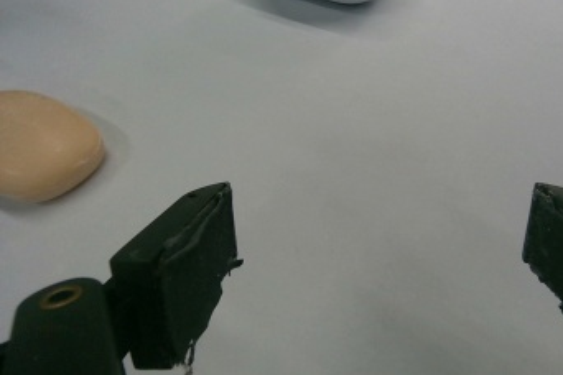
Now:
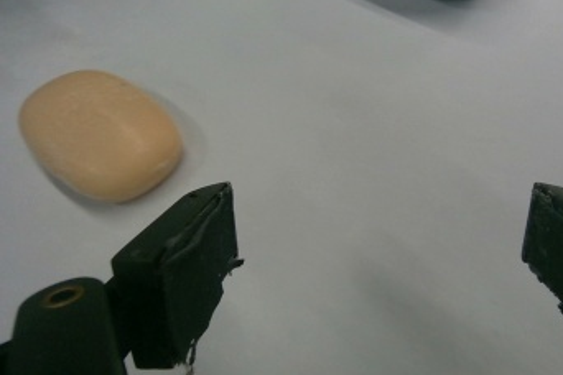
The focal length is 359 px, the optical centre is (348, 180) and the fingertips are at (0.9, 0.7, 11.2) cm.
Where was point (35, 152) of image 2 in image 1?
out of view
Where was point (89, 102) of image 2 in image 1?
[9, 114]
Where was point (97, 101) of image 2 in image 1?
[16, 112]
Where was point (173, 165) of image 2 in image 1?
[96, 165]
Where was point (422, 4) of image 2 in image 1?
[326, 14]
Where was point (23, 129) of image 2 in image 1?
out of view
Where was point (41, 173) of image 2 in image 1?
out of view
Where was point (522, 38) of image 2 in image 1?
[415, 33]
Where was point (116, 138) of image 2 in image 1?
[34, 142]
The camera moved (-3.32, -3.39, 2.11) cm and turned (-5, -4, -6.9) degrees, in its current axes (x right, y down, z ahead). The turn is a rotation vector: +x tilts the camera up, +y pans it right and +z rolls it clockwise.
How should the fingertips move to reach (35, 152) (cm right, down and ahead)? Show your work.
Same point in image 1: out of view, so can't triangulate
Estimated depth ≈ 16.9 cm
Right of the camera ≈ -14.9 cm
Down from the camera ≈ -1.4 cm
Offset = (right, down, depth) - fingertips = (-14.9, -1.4, 16.9) - (0.9, 0.7, 11.2) = (-15.8, -2.1, 5.7) cm
Between the fingers? no
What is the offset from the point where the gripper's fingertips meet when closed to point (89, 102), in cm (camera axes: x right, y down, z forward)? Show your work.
Same point in image 1: (9, 114)
Lens distortion: small
With the camera's turn undone = (9, 114) rotated by (5, 4, 6.9) degrees = (58, 48)
Disparity in y = 48 - 102 = -54 px
Pixels from centre = 48 - 180 = -132 px
Depth = (focal length * move down - pixels from centre * move ahead) / disparity = (359 * (-3.39) - (-132) * 2.11) / (-54) = (-1217.01 - (-278.52)) / (-54) = -938.49 / (-54) = 17.4 cm
Right of the camera = (x - centre x) * depth / focal length = (89 - 348) * 17.4 / 359 = -12.6 cm
Down from the camera = (y - centre y) * depth / focal length = (102 - 180) * 17.4 / 359 = -3.8 cm
Offset = (right, down, depth) - fingertips = (-12.6, -3.8, 17.4) - (0.9, 0.7, 11.2) = (-13.5, -4.5, 6.2) cm
Between the fingers? no
